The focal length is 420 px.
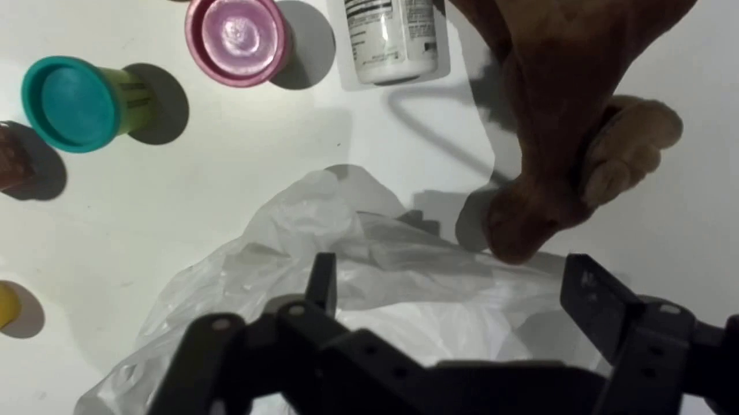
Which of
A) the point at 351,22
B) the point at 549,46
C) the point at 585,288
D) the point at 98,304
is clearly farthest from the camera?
the point at 98,304

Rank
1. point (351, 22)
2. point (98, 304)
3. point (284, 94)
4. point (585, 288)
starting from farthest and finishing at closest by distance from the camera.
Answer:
point (98, 304) → point (284, 94) → point (351, 22) → point (585, 288)

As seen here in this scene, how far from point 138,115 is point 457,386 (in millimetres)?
251

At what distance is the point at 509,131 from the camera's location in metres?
0.270

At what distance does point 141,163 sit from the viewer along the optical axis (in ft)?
0.951

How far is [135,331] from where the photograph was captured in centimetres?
33.4

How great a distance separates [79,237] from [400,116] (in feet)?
0.815

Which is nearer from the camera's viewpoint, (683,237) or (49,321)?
(683,237)

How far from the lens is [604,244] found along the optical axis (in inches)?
11.41

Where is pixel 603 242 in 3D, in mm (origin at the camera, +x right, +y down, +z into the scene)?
(158, 22, 289)

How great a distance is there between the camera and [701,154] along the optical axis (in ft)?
0.873

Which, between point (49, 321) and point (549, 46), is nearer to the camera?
point (549, 46)

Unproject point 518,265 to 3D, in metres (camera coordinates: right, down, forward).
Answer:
(0.092, 0.035, 0.266)

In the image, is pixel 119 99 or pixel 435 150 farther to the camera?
pixel 435 150

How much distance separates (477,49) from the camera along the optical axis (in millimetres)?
255

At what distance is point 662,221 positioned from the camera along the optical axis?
0.281 metres

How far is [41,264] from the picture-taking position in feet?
1.047

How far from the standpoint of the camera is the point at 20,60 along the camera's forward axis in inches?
10.71

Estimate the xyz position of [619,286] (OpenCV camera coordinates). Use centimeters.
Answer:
(7.6, 2.3, 13.0)

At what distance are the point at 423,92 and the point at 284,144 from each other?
9.6cm

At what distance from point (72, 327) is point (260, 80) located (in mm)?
268

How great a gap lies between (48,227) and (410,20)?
292 millimetres
